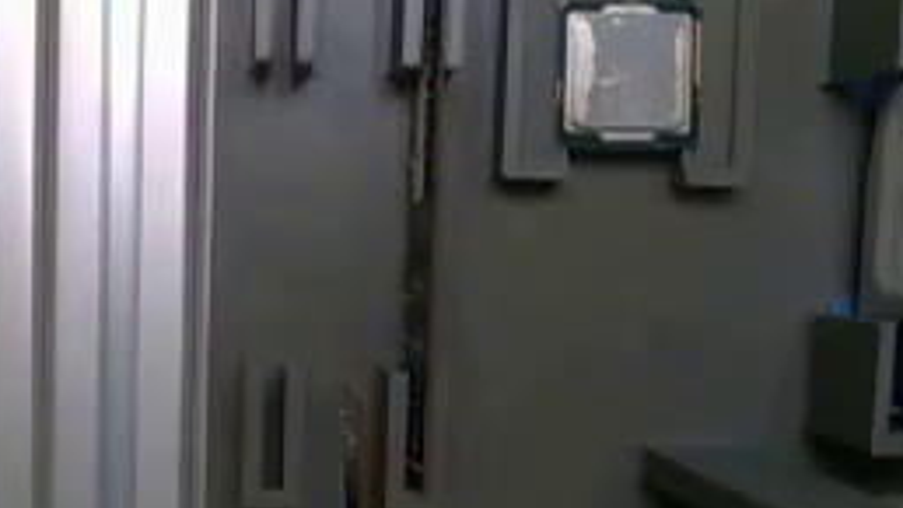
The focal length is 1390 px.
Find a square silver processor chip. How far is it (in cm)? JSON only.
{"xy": [631, 54], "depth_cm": 34.3}
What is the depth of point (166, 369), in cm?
36.6
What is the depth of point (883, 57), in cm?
32.8
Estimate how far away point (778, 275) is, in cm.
36.1
